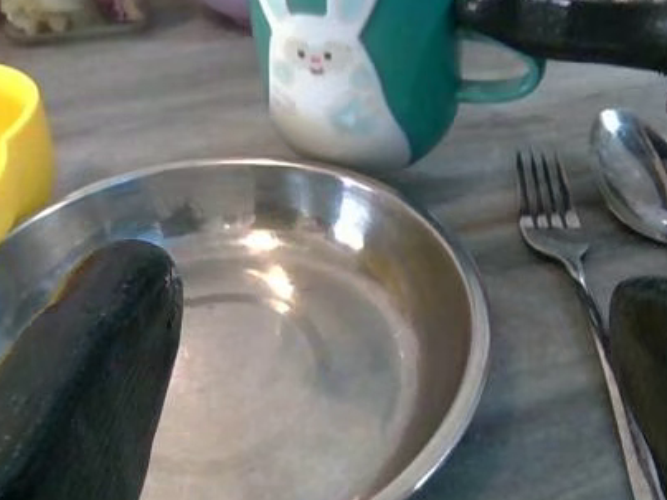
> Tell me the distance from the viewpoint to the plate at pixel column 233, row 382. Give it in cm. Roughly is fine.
around 20 cm
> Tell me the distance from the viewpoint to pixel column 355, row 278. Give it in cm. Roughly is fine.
around 22 cm
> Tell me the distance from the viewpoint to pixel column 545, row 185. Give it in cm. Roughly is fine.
around 27 cm
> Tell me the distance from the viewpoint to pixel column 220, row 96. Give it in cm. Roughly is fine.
around 35 cm
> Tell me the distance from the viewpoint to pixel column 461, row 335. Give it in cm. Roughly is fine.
around 19 cm
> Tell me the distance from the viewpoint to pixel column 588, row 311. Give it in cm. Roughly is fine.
around 22 cm
